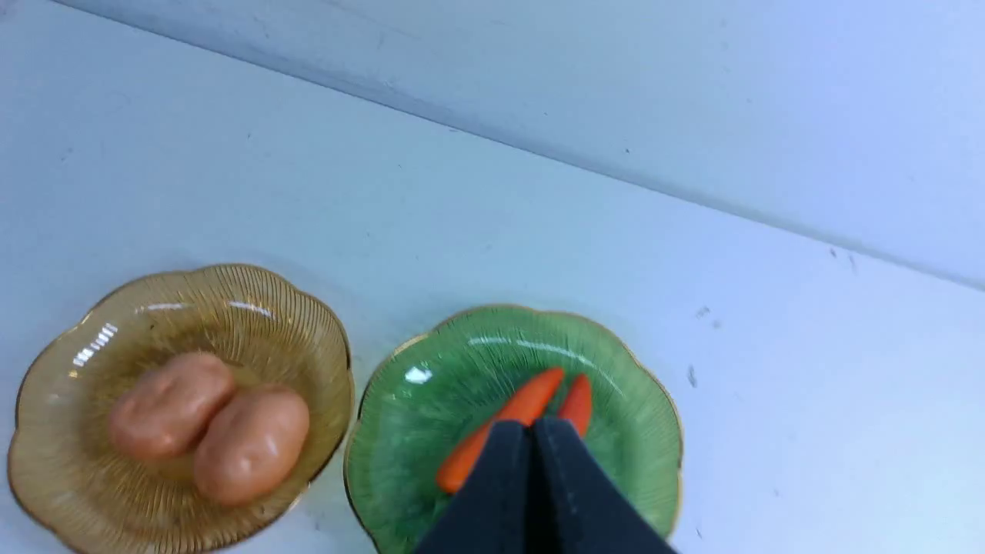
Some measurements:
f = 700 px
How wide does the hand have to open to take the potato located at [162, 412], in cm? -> 6.3
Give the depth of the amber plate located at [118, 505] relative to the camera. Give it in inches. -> 20.3
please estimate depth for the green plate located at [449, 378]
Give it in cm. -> 58.2
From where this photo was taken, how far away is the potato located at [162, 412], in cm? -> 50.1
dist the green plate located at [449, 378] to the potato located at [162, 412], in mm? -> 214
